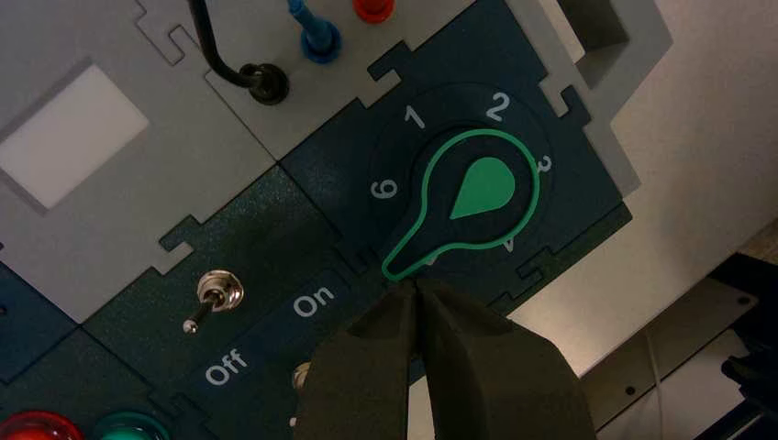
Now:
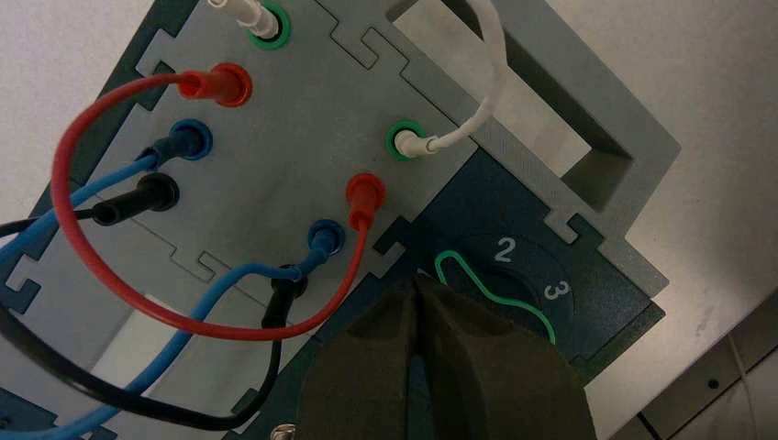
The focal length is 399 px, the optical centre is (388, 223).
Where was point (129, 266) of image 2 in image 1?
[82, 21]
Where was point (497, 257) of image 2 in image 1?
[489, 112]
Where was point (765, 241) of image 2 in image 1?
[701, 226]
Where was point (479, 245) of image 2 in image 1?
[474, 94]
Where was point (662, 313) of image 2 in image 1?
[629, 217]
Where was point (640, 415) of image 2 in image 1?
hidden
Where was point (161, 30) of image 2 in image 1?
out of view
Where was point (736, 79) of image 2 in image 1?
[698, 63]
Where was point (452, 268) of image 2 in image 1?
[444, 113]
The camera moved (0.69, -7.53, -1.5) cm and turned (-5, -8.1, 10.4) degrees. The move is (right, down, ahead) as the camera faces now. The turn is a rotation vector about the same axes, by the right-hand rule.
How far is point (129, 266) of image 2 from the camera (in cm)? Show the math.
In image 1: (82, 21)
Lens distortion: small
Without the rotation = (82, 21) rotated by (5, 8.1, -10.4) degrees = (122, 49)
Shift in y = 49 - 266 = -217 px
Pixels from centre = 49 - 223 = -174 px
Depth = (focal length * move down - pixels from centre * move ahead) / shift = (399 * (-7.53) - (-174) * (-1.5)) / (-217) = (-3004.47 - 261) / (-217) = -3265.47 / (-217) = 15.0 cm
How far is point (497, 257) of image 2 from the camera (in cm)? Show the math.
In image 1: (489, 112)
Lens distortion: small
Without the rotation = (489, 112) rotated by (5, 8.1, -10.4) degrees = (528, 44)
Shift in y = 44 - 257 = -213 px
Pixels from centre = 44 - 223 = -179 px
Depth = (focal length * move down - pixels from centre * move ahead) / shift = (399 * (-7.53) - (-179) * (-1.5)) / (-213) = (-3004.47 - 268.5) / (-213) = -3272.97 / (-213) = 15.4 cm
